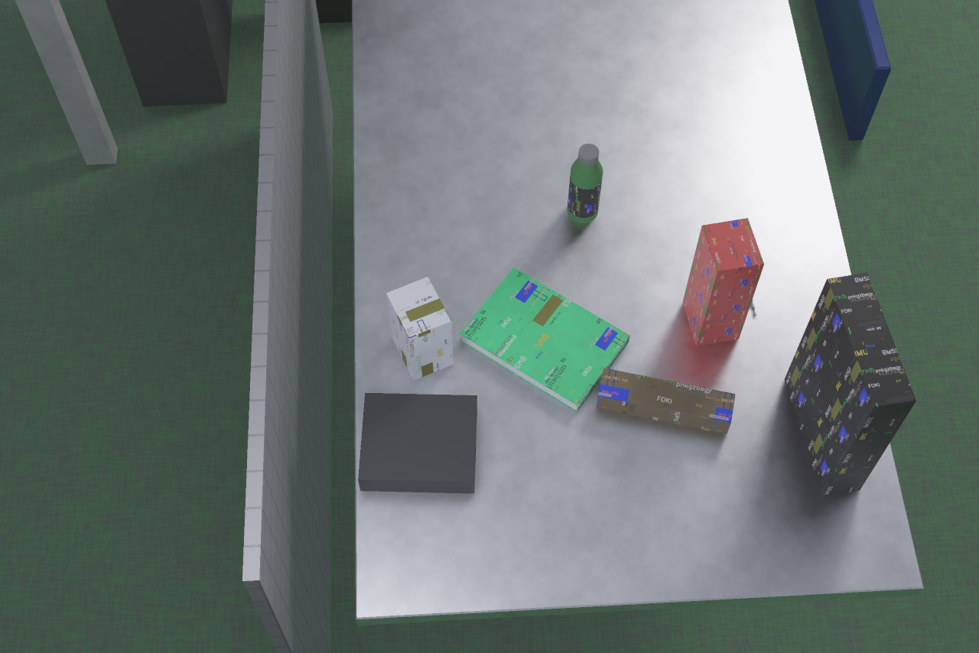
Prompt: Of the two, the book at (544, 339) and pixel (931, 494), which one is farther back?
Response: Pixel (931, 494) sits farther back.

Prompt: I need to know: is the box at (421, 328) nearer the camera than pixel (141, 227) is?
Response: yes

Prompt: From this vantage point, how far off is pixel (66, 420)? Give it in meters.
Response: Around 2.54 m.

Prompt: depth from camera for pixel (116, 225)
Give it in meters.
Response: 2.76 m.

Prompt: Length of the straight line joining the box at (421, 328) and the book at (544, 339)? Give it in meters.
Response: roughly 0.21 m

Prompt: Which one is more in the foreground, pixel (226, 225) or pixel (562, 336)?
Response: Pixel (562, 336).

